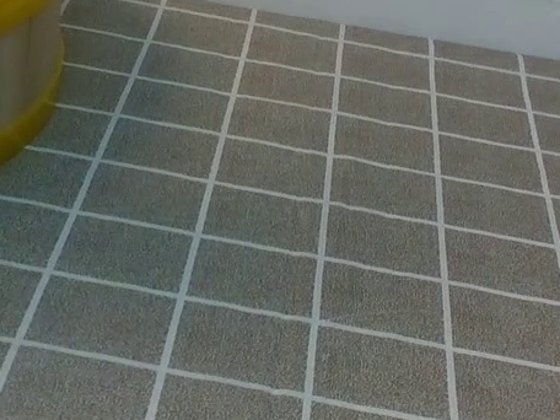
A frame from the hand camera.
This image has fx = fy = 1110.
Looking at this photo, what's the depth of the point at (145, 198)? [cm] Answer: Roughly 42.5 cm from the viewpoint.
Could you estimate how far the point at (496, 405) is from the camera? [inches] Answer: Maybe 13.7 in.
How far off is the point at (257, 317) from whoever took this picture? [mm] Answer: 369 mm from the camera.
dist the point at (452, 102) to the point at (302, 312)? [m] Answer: Estimated: 0.200 m.
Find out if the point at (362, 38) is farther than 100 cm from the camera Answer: no
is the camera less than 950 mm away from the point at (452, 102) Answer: yes
